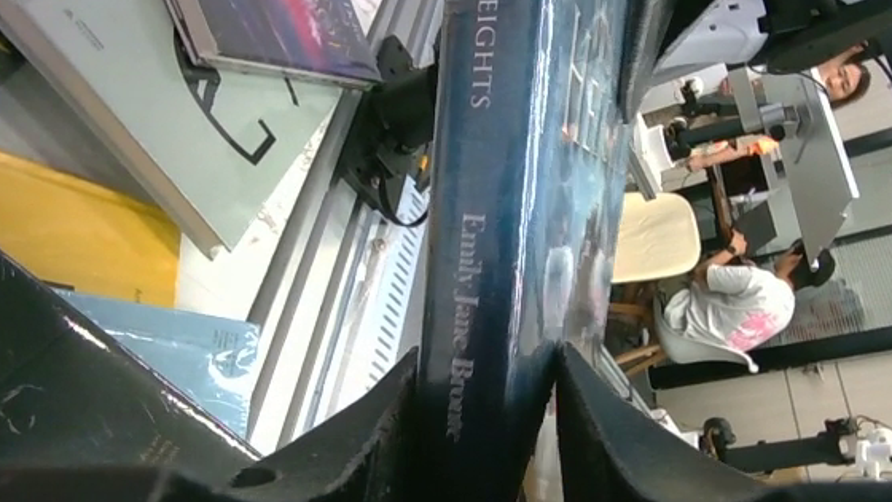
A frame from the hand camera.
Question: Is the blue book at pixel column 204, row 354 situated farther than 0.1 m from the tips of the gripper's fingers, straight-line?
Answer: Yes

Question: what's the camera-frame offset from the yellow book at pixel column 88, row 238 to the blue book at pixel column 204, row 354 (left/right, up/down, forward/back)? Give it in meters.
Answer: Right by 0.051 m, down by 0.057 m, forward by 0.012 m

